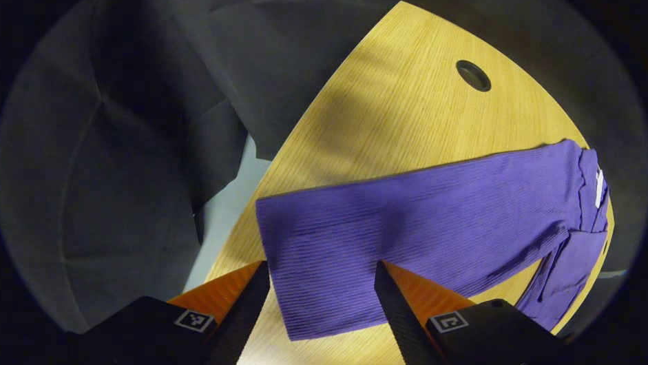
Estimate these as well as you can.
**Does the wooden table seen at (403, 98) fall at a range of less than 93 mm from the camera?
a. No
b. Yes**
a

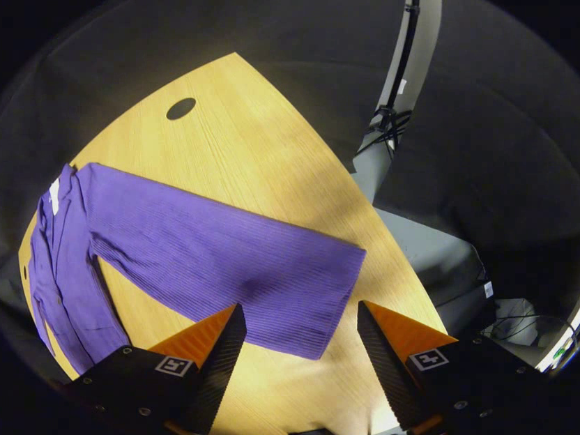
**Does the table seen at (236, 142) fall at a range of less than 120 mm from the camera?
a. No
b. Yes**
a

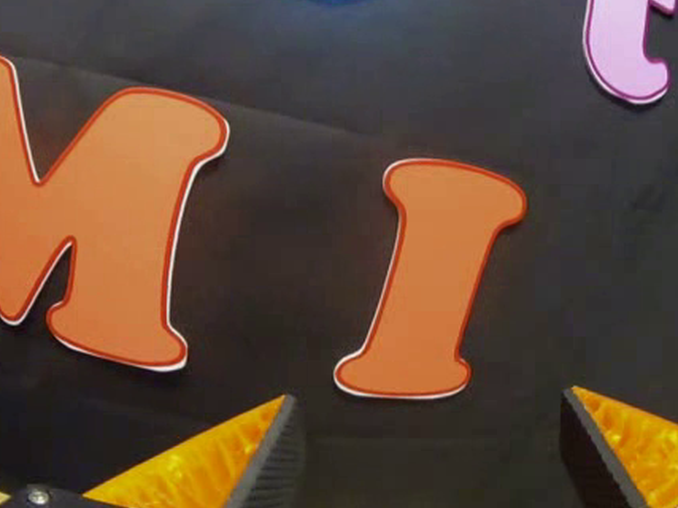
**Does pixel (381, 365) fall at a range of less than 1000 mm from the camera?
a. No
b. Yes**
b

